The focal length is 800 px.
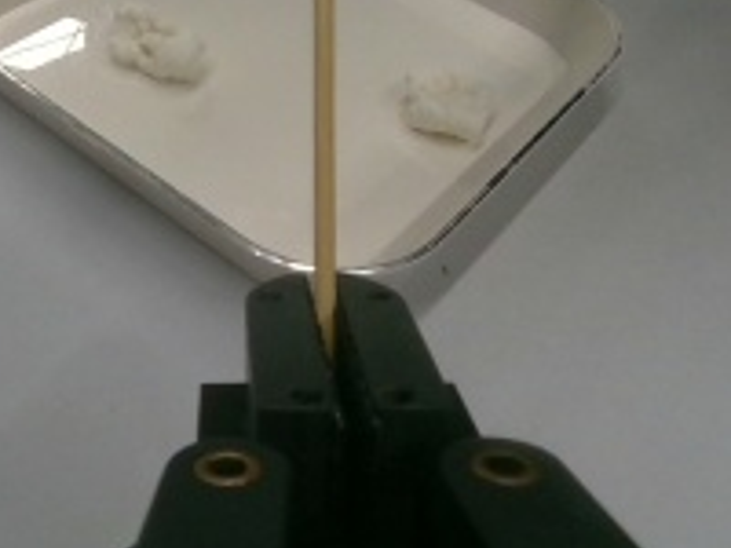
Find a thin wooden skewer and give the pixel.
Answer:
(323, 96)

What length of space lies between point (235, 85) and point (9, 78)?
62 millimetres

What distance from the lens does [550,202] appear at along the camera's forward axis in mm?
217

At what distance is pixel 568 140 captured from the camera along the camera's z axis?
235 mm

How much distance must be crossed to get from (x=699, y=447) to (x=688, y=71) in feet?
0.453

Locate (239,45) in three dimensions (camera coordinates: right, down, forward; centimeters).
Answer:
(-3.7, -6.6, 22.9)

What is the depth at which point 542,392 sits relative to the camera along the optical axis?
0.584 feet

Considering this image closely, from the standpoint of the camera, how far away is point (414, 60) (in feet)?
0.790

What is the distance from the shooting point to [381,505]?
7.1 cm

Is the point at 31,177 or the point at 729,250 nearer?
the point at 31,177

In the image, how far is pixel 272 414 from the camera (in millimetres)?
72

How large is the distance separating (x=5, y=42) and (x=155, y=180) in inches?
3.25

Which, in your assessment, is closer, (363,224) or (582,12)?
(363,224)

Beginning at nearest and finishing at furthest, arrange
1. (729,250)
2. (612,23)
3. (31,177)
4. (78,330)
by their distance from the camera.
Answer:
(78,330) < (31,177) < (729,250) < (612,23)

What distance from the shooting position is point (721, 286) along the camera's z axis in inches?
8.27

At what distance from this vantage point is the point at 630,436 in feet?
0.577

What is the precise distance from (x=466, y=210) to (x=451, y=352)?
0.104ft

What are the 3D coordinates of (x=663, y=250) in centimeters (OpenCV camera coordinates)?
(7.3, -0.6, 21.4)
